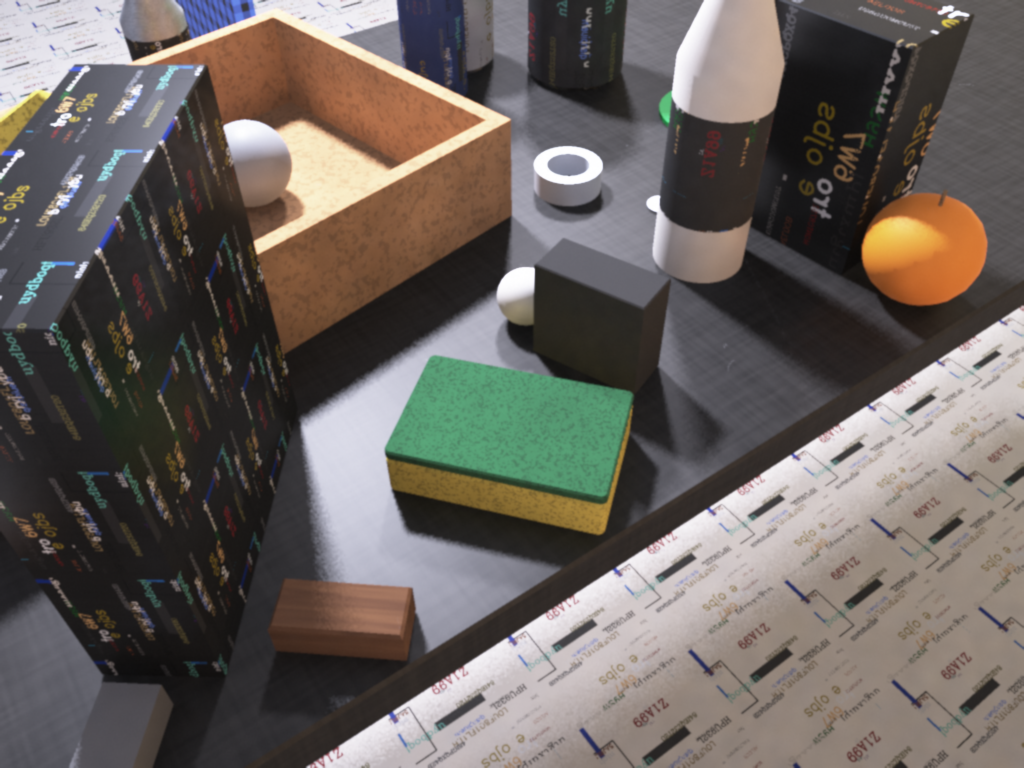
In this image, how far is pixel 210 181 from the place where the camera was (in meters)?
0.370

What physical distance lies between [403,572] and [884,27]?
1.292ft

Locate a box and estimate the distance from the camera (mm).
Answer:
[852, 117], 528 mm

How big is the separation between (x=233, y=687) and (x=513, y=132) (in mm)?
488

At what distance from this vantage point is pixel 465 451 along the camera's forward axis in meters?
0.446

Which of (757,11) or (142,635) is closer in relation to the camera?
(142,635)

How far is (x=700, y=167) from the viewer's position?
1.735 ft

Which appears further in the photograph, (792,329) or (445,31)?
(445,31)

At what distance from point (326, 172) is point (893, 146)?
1.298ft

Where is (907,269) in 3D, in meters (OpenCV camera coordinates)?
(0.235, -0.068, 0.532)

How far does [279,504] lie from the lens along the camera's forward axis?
463 millimetres

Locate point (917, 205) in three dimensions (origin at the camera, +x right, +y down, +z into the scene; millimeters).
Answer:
(242, -107, 536)

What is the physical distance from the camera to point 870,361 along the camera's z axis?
53.3cm

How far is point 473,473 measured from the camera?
43.8cm

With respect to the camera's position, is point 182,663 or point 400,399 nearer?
point 182,663

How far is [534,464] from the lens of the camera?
17.30 inches

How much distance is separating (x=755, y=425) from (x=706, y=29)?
0.217 metres

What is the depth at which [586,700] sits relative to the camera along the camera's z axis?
1210 mm
